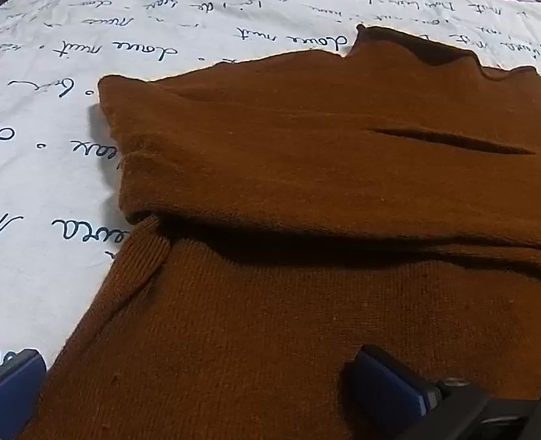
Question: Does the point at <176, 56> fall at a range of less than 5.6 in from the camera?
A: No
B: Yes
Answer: A

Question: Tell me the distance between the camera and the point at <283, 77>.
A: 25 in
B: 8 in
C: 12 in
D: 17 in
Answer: C

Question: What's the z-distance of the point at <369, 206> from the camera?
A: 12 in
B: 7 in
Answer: B

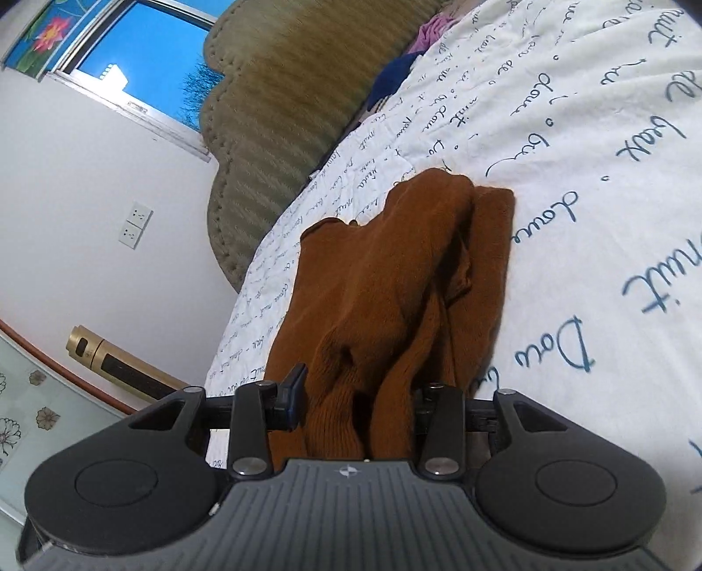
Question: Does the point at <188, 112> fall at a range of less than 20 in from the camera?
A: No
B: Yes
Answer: A

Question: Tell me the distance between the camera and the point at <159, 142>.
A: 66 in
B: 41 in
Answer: B

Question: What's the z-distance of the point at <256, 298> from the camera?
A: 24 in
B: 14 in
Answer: A

